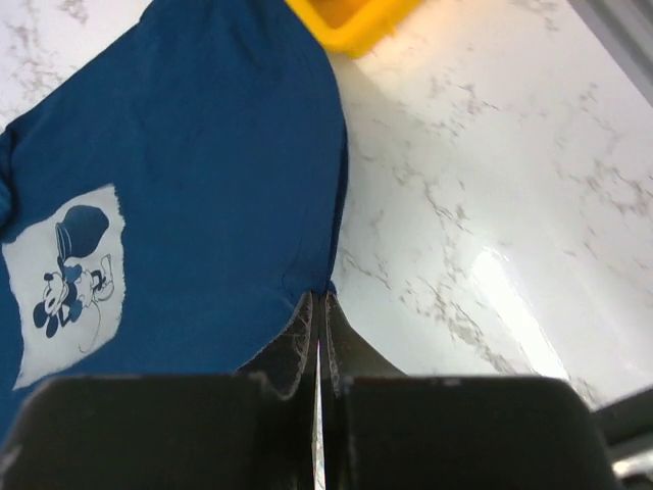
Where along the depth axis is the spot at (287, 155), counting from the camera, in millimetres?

Around 330 millimetres.

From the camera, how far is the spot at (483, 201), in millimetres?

Estimated at 309 millimetres.

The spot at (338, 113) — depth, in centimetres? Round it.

The depth is 32 centimetres.

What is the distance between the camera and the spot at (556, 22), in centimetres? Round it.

About 29 centimetres.

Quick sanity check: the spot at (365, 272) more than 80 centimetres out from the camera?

nope

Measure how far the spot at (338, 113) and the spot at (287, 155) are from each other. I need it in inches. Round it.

It comes to 2 inches.

